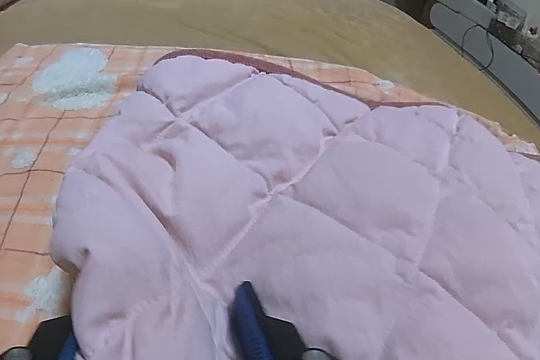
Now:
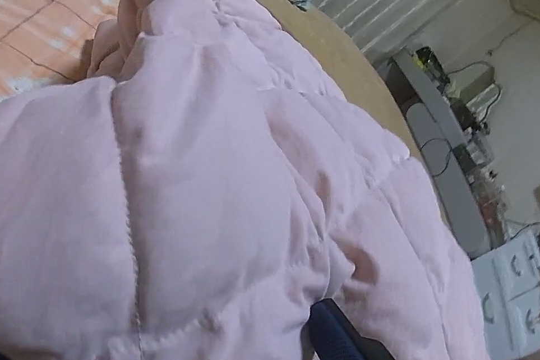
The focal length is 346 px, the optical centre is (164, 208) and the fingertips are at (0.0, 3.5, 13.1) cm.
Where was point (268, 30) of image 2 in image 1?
[236, 103]
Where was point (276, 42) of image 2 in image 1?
[250, 121]
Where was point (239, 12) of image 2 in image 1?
[196, 95]
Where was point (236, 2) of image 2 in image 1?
[188, 84]
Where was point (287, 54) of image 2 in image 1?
[268, 127]
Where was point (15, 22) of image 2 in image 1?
[6, 219]
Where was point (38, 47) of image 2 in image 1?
[35, 235]
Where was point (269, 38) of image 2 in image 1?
[239, 120]
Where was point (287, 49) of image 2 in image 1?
[267, 118]
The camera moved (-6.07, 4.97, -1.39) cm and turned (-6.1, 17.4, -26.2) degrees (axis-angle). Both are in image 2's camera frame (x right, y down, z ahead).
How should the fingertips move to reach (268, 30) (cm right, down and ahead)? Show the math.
Same point in image 1: (236, 103)
Lens distortion: too large to triangulate
Estimated depth ≈ 20.2 cm
Right of the camera ≈ 6.9 cm
Down from the camera ≈ -11.9 cm
From the fingertips = (right, down, depth) - fingertips = (6.9, -11.9, 20.2) - (0.0, 3.5, 13.1) = (6.9, -15.4, 7.1) cm
If I closed now, would that point be between the fingertips? no
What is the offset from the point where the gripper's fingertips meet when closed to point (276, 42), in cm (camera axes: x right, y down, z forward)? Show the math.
Same point in image 1: (250, 121)
Lens distortion: too large to triangulate
Estimated depth ≈ 19.7 cm
Right of the camera ≈ 7.2 cm
Down from the camera ≈ -10.7 cm
From the fingertips = (right, down, depth) - fingertips = (7.2, -10.7, 19.7) - (0.0, 3.5, 13.1) = (7.2, -14.2, 6.6) cm
If I closed now, would that point be between the fingertips? no
